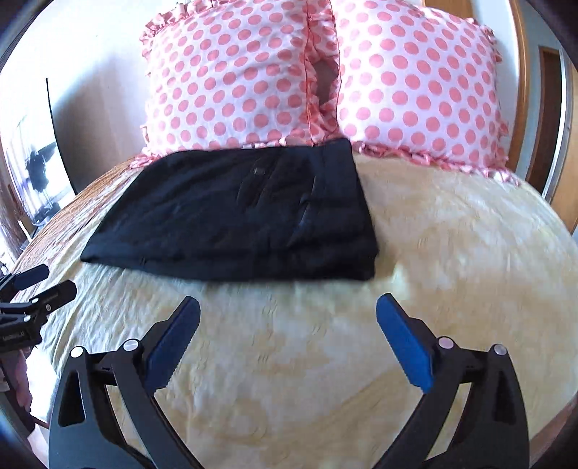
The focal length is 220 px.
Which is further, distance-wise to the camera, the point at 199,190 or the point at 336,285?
the point at 199,190

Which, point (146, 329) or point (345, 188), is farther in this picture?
point (345, 188)

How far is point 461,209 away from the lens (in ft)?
0.741

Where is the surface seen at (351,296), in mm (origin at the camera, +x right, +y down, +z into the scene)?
(46, 45, 155)

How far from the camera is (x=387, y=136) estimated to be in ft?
1.139

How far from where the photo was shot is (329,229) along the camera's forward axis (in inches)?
5.98

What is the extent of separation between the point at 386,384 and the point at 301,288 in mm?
93

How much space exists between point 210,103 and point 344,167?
1.077 ft

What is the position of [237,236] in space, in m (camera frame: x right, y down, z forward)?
(-0.039, 0.001, 0.166)

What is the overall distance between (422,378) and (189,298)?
110 mm

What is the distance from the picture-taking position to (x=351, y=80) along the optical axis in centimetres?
34.0

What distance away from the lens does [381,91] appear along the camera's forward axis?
1.008ft

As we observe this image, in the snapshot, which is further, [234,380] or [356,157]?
[356,157]

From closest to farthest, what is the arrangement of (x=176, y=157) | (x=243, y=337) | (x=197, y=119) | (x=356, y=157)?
(x=243, y=337), (x=176, y=157), (x=356, y=157), (x=197, y=119)

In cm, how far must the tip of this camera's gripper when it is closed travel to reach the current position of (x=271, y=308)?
3.2

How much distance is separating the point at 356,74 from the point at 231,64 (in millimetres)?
244

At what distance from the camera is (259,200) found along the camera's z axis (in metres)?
0.218

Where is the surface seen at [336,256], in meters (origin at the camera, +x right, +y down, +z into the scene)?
(0.032, 0.014, 0.146)

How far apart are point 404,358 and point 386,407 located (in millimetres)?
50

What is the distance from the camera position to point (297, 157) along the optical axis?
0.279 metres

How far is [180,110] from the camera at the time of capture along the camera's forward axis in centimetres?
39.2

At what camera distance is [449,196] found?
0.816 ft

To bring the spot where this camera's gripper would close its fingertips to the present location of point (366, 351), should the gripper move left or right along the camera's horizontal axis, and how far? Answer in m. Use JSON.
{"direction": "right", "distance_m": 0.048}

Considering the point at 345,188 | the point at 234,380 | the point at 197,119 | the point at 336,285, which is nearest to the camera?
the point at 234,380

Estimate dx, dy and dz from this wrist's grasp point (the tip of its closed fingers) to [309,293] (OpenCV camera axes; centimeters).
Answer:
(1.4, 0.7, 3.2)

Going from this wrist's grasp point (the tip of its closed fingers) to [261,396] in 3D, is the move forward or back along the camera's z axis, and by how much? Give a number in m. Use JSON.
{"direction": "back", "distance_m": 0.024}

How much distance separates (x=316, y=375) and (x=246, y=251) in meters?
0.094
